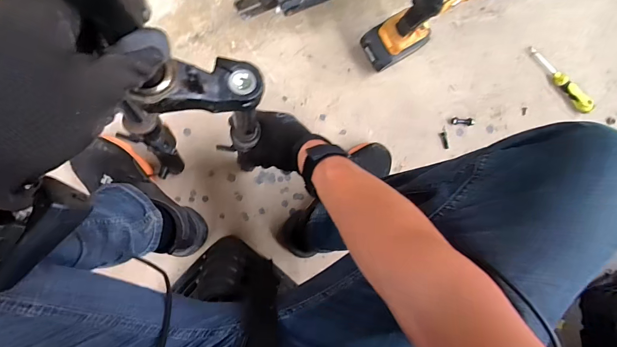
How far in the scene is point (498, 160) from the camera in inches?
12.50

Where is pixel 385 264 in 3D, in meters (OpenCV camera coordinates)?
(0.063, 0.075, 0.270)

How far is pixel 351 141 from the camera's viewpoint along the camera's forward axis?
0.697m

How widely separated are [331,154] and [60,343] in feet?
0.982

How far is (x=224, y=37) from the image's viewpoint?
657mm

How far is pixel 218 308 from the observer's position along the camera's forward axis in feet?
1.215

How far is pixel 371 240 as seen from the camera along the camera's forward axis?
286mm

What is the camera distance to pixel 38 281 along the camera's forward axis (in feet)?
0.934

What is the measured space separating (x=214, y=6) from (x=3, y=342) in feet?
2.016

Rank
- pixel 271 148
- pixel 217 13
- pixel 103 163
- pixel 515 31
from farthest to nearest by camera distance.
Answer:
pixel 515 31 → pixel 217 13 → pixel 103 163 → pixel 271 148

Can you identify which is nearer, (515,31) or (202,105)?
(202,105)

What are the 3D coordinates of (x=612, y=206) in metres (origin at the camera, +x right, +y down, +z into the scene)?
(0.243, 0.026, 0.264)

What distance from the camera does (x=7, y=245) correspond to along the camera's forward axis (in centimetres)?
18.5

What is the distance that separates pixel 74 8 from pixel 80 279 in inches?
10.06

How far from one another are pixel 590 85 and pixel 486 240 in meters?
0.804

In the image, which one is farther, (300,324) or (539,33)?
(539,33)

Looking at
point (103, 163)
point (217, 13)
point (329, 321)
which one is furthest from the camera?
point (217, 13)

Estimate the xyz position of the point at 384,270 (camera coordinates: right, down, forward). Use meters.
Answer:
(0.062, 0.080, 0.271)

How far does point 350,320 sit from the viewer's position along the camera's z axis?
322 mm

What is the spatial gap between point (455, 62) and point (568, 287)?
592mm

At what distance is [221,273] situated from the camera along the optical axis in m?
0.505

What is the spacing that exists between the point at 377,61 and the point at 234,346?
0.557 meters
